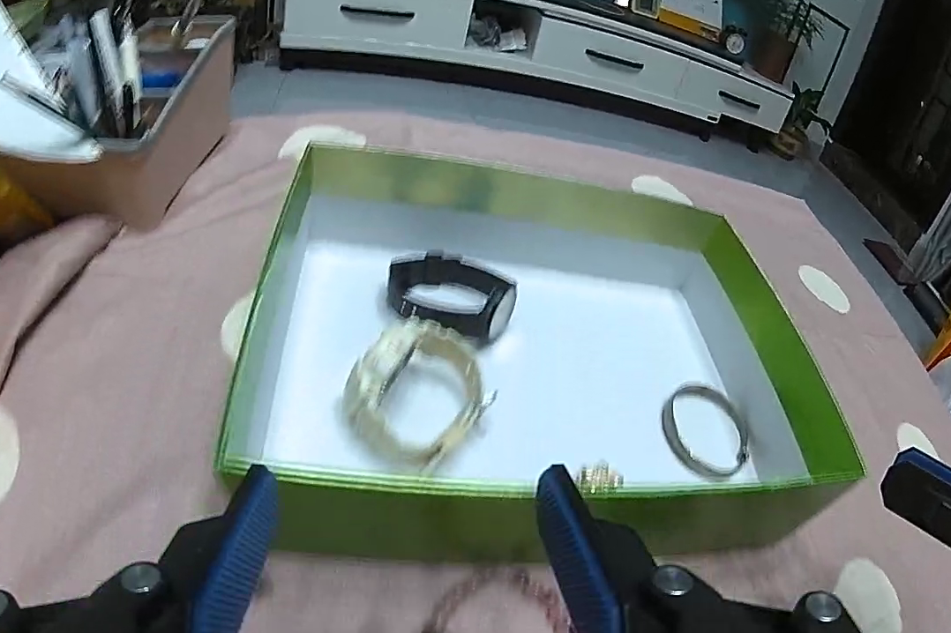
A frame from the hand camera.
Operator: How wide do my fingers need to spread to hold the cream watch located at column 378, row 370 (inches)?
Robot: Just about 2.3 in.
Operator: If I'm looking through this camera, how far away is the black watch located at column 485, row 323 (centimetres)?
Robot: Maybe 28.1 cm.
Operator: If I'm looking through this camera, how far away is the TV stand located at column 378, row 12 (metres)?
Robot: It's 1.500 m away.
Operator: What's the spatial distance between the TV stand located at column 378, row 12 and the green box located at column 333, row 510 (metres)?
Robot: Approximately 1.714 m.
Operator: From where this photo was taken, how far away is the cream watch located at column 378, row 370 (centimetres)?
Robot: About 23.1 cm.
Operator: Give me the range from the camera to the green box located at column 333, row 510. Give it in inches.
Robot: 6.6 in, roughly.
